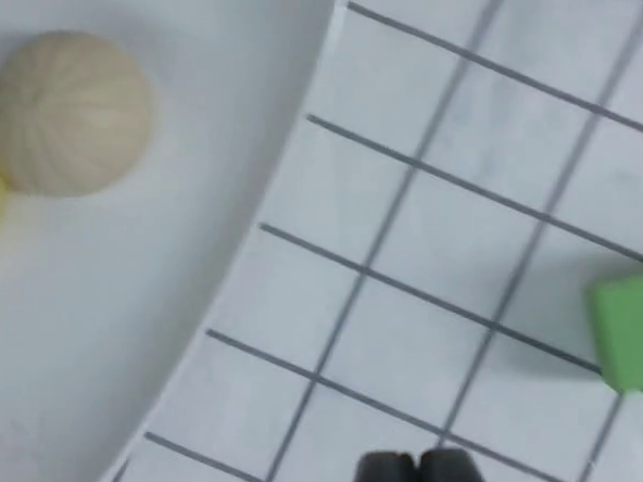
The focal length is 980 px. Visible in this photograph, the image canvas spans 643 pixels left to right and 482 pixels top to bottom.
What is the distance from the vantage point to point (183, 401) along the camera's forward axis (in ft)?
1.088

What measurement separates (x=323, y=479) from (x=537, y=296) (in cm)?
9.3

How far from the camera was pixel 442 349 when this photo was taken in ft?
1.055

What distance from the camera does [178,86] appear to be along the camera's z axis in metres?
0.330

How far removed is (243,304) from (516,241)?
0.093 metres

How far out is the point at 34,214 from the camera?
335mm

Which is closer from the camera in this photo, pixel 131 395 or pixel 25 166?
pixel 25 166

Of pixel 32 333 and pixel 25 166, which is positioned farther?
pixel 32 333

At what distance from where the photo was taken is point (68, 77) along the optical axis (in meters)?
0.296

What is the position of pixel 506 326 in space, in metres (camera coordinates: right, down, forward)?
(0.061, 0.028, 0.319)

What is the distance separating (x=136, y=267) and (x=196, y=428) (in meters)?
0.057

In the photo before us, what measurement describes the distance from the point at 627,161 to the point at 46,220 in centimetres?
19.3

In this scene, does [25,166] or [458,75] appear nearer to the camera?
[25,166]

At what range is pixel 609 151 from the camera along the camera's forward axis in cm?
31.7

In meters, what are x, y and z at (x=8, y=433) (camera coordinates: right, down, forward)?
(-0.104, 0.064, 0.332)

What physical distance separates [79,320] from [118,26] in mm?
98

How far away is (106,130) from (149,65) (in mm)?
46

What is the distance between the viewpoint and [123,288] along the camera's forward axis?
0.331 m

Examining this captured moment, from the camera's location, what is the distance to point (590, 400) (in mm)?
314

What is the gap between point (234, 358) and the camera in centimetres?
33.1

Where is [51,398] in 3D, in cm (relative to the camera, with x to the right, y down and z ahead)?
(-8.9, 5.3, 33.1)
